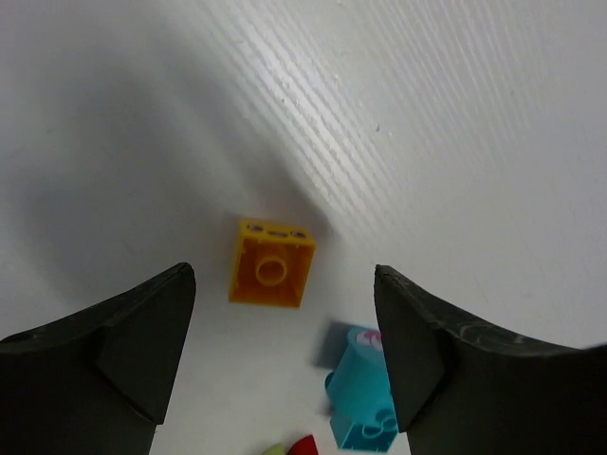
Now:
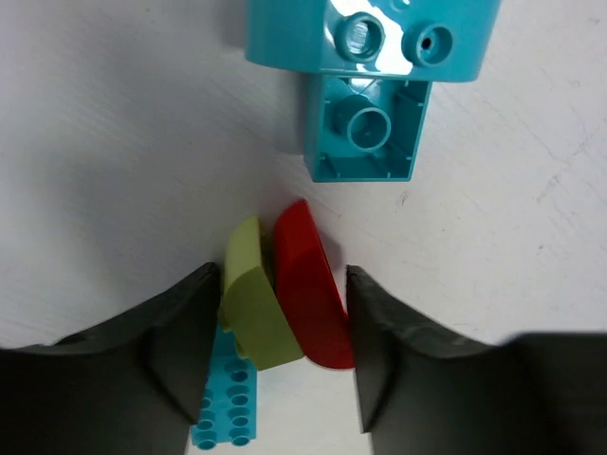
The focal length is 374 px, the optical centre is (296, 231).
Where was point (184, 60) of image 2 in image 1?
[286, 370]
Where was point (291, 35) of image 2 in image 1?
[359, 413]
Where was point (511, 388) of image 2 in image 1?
on the gripper
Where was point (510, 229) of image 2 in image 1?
out of view
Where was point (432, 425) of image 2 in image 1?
on the gripper
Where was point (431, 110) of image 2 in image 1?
hidden
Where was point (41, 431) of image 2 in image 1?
on the gripper
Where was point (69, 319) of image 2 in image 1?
out of view
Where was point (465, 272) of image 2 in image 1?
out of view
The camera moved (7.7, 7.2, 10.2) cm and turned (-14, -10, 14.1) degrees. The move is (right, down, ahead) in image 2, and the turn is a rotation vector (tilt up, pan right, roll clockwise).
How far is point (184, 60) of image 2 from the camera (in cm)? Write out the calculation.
In image 1: (286, 370)
Lens distortion: small
With the camera's turn undone = (286, 370) rotated by (14, 10, -14.1) degrees = (372, 265)
Shift in y = 265 - 60 = 205 px
Pixels from centre = 265 - 231 = 34 px
Depth = (focal length × move down - pixels from centre × move ahead) / shift = (374 × 7.2 - 34 × 10.2) / 205 = (2692.8 - 346.8) / 205 = 2346 / 205 = 11.4 cm
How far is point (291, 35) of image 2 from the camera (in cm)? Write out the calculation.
In image 1: (359, 413)
Lens distortion: small
With the camera's turn undone = (359, 413) rotated by (14, 10, -14.1) degrees = (452, 290)
Shift in y = 290 - 35 = 255 px
Pixels from centre = 290 - 231 = 59 px
Depth = (focal length × move down - pixels from centre × move ahead) / shift = (374 × 7.2 - 59 × 10.2) / 255 = (2692.8 - 601.8) / 255 = 2091 / 255 = 8.2 cm
